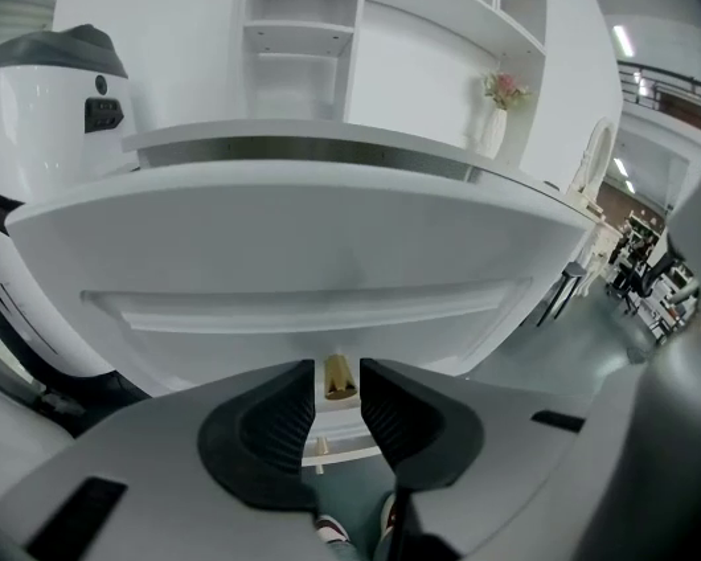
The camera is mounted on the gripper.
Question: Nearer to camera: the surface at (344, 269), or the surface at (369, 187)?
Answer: the surface at (369, 187)

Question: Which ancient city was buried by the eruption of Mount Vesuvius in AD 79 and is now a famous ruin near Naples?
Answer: Pompeii

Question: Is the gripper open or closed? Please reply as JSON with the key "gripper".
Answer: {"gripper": "open"}

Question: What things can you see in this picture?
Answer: I can see a white piece of furniture with drawers and gold knobs, shelves, a vase of flowers, a gripper, someone's shoes and a cluttered room in the background.

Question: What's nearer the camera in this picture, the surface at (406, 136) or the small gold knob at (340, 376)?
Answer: the small gold knob at (340, 376)

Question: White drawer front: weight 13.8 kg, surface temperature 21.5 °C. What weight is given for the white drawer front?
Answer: 13.8 kg

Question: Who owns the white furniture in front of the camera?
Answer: I can't tell from the photo who owns it.

